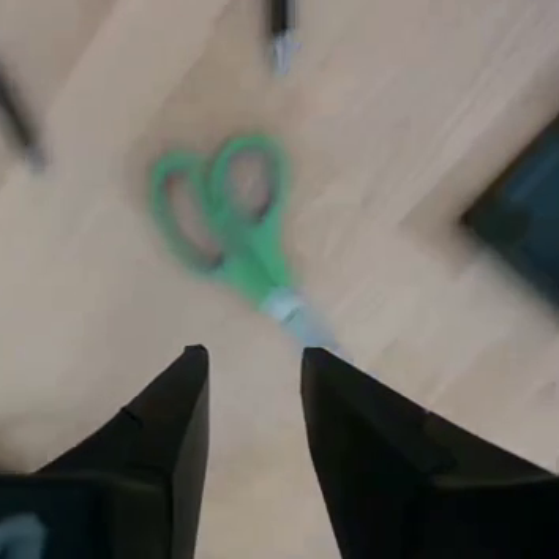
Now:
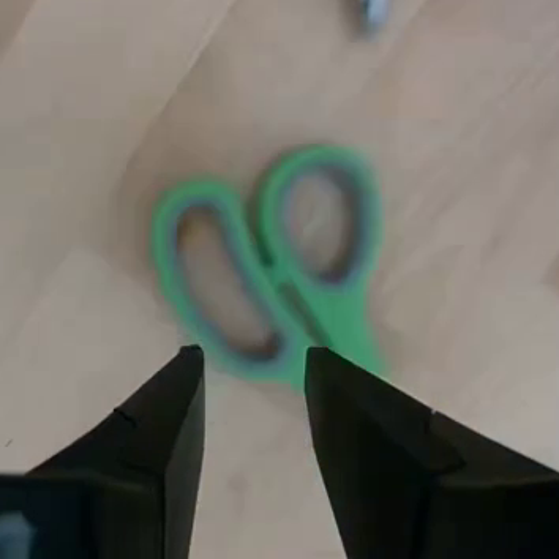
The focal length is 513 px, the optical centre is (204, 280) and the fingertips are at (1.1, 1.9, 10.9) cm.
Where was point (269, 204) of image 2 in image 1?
[219, 172]
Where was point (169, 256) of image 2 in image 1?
[158, 202]
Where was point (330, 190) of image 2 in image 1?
[258, 164]
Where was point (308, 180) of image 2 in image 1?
[244, 158]
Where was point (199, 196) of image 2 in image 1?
[176, 167]
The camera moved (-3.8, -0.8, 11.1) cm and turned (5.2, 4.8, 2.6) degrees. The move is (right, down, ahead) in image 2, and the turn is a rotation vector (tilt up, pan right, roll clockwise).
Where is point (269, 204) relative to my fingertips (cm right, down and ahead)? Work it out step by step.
Match in image 1: (219, 172)
Lens distortion: small
Corrected for the turn = (219, 172) rotated by (-5.2, -4.8, -2.6) degrees = (172, 220)
Disparity in x = 172 - 269 = -97 px
Pixels from centre = 172 - 204 = -32 px
Depth = (focal length · move right - pixels from centre · move ahead) / disparity = (513 · (-3.8) - (-32) · 11.1) / (-97) = (-1949.4 - (-355.2)) / (-97) = -1594.2 / (-97) = 16.4 cm
Right of the camera = (x - centre x) · depth / focal length = (269 - 204) · 16.4 / 513 = 2.1 cm
Down from the camera = (y - centre y) · depth / focal length = (204 - 280) · 16.4 / 513 = -2.4 cm
From the fingertips = (right, down, depth) - fingertips = (2.1, -2.4, 16.4) - (1.1, 1.9, 10.9) = (1.0, -4.3, 5.5) cm
Between the fingers? no
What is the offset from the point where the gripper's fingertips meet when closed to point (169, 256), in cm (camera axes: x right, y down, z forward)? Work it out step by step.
Match in image 1: (158, 202)
Lens distortion: small
Corrected for the turn = (158, 202) rotated by (-5.2, -4.8, -2.6) degrees = (112, 252)
Disparity in x = 112 - 169 = -57 px
Pixels from centre = 112 - 204 = -92 px
Depth = (focal length · move right - pixels from centre · move ahead) / disparity = (513 · (-3.8) - (-92) · 11.1) / (-57) = (-1949.4 - (-1021.2)) / (-57) = -928.2 / (-57) = 16.3 cm
Right of the camera = (x - centre x) · depth / focal length = (169 - 204) · 16.3 / 513 = -1.1 cm
Down from the camera = (y - centre y) · depth / focal length = (256 - 280) · 16.3 / 513 = -0.8 cm
From the fingertips = (right, down, depth) - fingertips = (-1.1, -0.8, 16.3) - (1.1, 1.9, 10.9) = (-2.2, -2.7, 5.4) cm
Between the fingers? no
